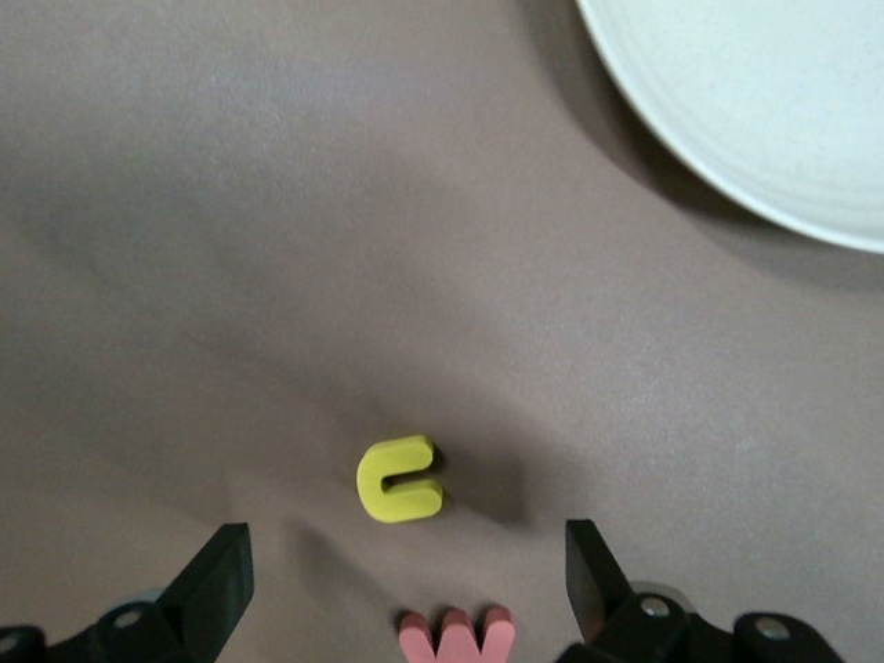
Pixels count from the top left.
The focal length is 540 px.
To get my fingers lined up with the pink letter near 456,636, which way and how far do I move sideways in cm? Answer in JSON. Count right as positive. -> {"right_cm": 1.4}
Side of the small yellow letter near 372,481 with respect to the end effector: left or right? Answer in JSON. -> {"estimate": "left"}
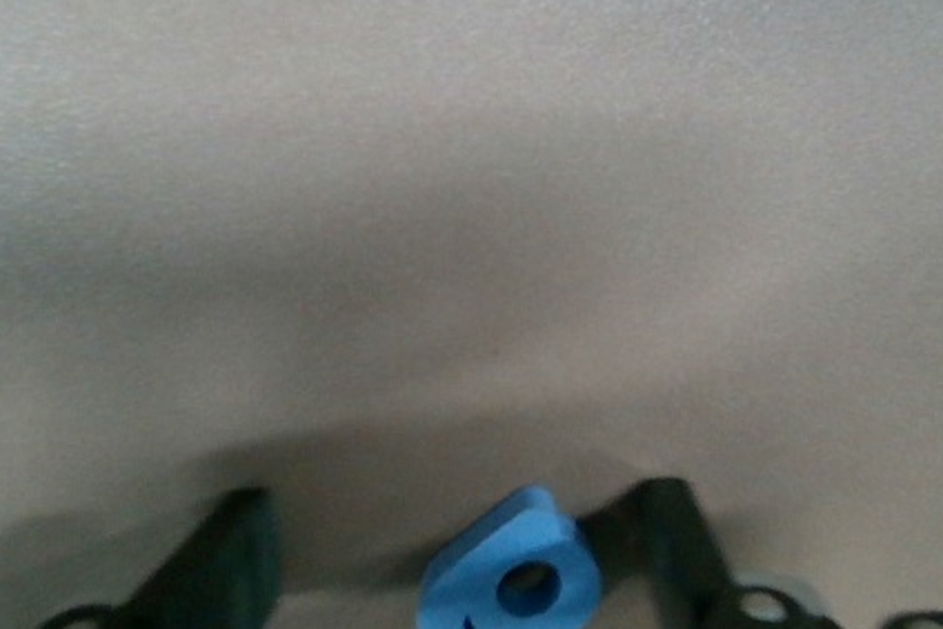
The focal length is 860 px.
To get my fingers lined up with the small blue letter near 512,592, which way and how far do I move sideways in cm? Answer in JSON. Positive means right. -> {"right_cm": 1.0}
